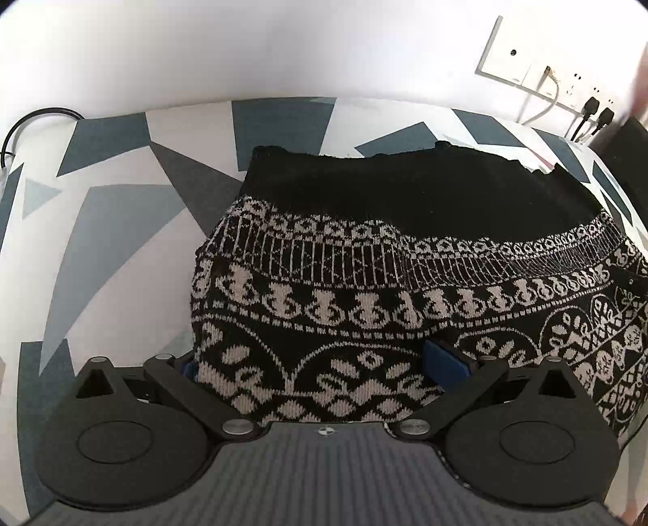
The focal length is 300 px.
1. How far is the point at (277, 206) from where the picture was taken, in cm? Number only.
17.6
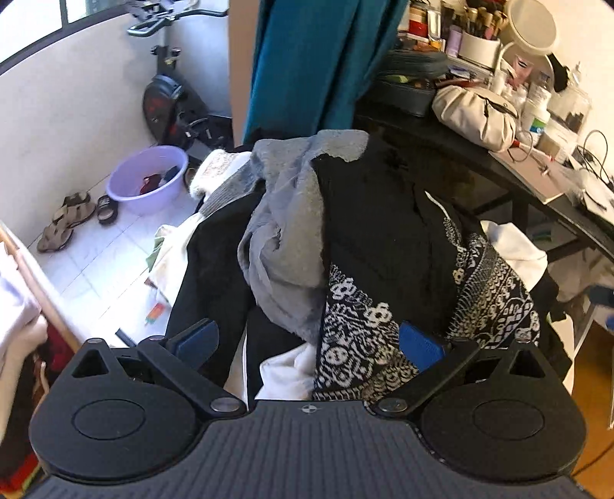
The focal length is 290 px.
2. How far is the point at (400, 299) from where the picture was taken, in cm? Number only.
27.5
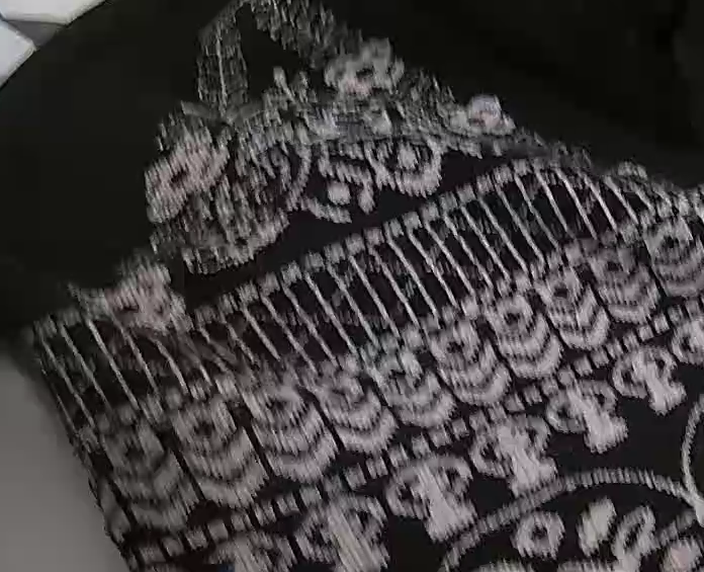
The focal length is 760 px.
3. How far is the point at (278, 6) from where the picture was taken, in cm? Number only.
28.0
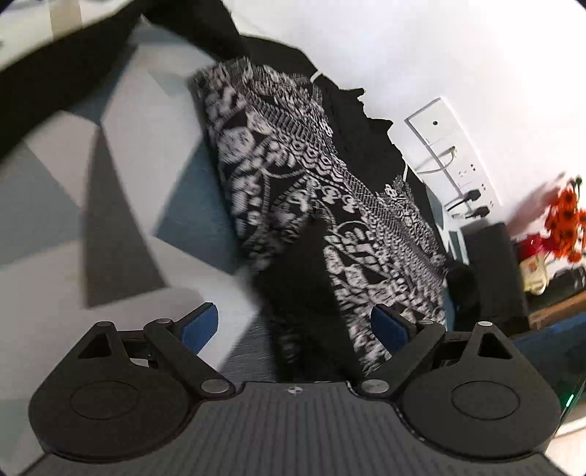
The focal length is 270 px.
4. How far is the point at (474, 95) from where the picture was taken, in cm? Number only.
42.0
